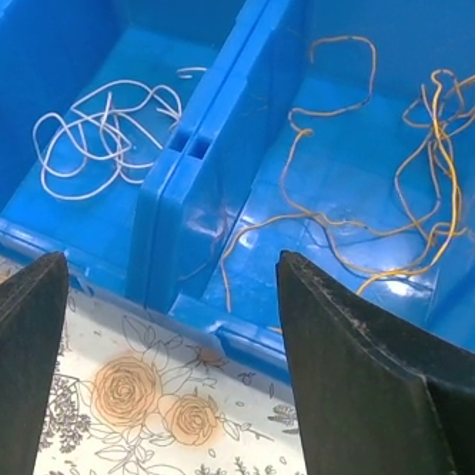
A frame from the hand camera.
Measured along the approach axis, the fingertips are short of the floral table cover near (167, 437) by 0.6 in.
